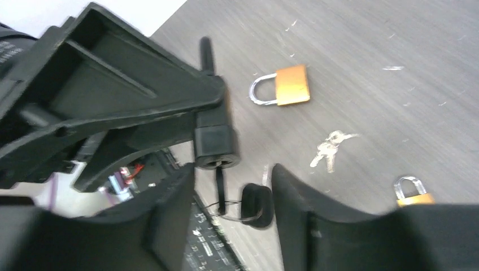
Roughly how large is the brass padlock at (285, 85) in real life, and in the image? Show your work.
Real size ≈ 10.3 cm
Opposite edges: (249, 91), (307, 82)
Apparent size = √((307 − 249)² + (91 − 82)²) = 59 px
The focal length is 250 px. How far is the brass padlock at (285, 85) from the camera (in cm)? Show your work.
Depth = focal length × real size ÷ apparent size = 250 × 10.3 ÷ 59 = 43.6 cm
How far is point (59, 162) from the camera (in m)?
0.16
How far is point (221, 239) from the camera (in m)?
0.40
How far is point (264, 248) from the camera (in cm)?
37.6
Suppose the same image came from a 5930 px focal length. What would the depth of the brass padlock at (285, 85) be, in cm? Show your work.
Depth = focal length × real size ÷ apparent size = 5930 × 10.3 ÷ 59 = 1035.2 cm
